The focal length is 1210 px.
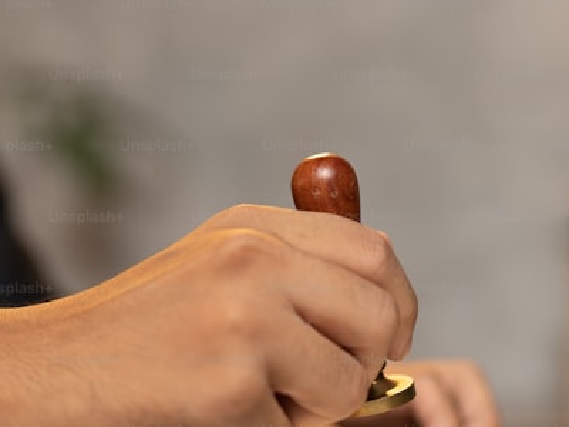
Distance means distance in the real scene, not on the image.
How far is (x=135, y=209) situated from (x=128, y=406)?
255 cm

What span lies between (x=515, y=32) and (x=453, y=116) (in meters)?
0.25

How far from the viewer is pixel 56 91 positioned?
3.04m

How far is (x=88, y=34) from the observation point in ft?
10.1

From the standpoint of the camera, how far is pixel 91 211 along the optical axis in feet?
10.1

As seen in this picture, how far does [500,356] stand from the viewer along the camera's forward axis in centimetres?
291

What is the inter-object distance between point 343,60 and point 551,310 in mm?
775

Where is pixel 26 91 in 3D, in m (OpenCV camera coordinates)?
(-0.65, -0.31, 3.01)

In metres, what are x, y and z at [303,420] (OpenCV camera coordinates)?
(0.01, 0.10, 0.58)

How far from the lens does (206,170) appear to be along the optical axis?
304 centimetres

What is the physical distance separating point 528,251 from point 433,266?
23cm

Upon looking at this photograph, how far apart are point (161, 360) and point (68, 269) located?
256 centimetres

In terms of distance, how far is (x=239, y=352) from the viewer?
523 millimetres

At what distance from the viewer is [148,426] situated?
0.52 m

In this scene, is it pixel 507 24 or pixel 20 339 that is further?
pixel 507 24

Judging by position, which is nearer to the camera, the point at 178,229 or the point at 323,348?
the point at 323,348

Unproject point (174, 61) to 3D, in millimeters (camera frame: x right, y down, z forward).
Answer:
(-280, -385, 3055)

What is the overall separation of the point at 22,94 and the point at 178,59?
0.40m

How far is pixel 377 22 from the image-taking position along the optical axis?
2967mm

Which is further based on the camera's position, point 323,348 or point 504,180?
point 504,180

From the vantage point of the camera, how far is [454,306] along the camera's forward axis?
2900mm
